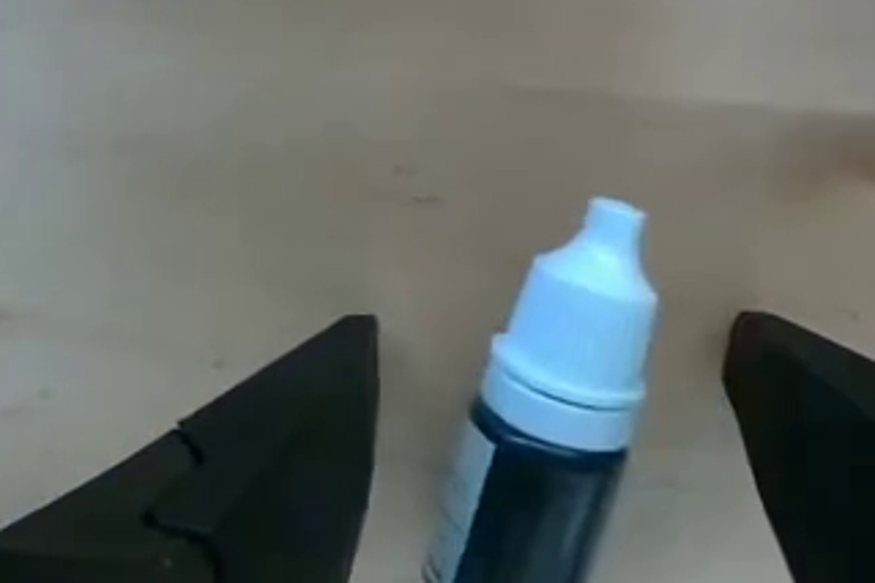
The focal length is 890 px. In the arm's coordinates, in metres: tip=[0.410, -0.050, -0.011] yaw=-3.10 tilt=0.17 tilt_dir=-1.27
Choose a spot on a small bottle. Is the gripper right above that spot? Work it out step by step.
Small bottle: pixel (529, 499)
Where the gripper would land: (581, 359)
Error right in the image ≈ -0.005 m
Error up in the image ≈ -0.010 m
Image right, in the arm's axes = (cos(yaw), sin(yaw)) = (cos(-3.10), sin(-3.10)) = (-0.999, -0.042)
Image up, in the arm's axes = (-sin(yaw), cos(yaw)) = (0.042, -0.999)
Move = error right · image right + error up · image up = -0.005 · (-0.999, -0.042) + (-0.010) · (0.042, -0.999) = (0.005, 0.010) m
Goal = tip + move = (0.410, -0.050) + (0.005, 0.010) = (0.415, -0.040) m
Length of the move = √(0.005² + 0.010²) = 0.011 m
Lined up (within 0.02 m)? 0.011 < 0.02, so yes
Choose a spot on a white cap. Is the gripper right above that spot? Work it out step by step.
White cap: pixel (570, 348)
Where the gripper would land: (581, 359)
Error right in the image ≈ -0.002 m
Error up in the image ≈ 0.007 m
Image right, in the arm's axes = (cos(yaw), sin(yaw)) = (cos(-3.10), sin(-3.10)) = (-0.999, -0.042)
Image up, in the arm's axes = (-sin(yaw), cos(yaw)) = (0.042, -0.999)
Move = error right · image right + error up · image up = -0.002 · (-0.999, -0.042) + 0.007 · (0.042, -0.999) = (0.002, -0.007) m
Goal = tip + move = (0.410, -0.050) + (0.002, -0.007) = (0.412, -0.057) m
Length of the move = √(0.002² + (-0.007)²) = 0.007 m
Lined up (within 0.02 m)? 0.007 < 0.02, so yes
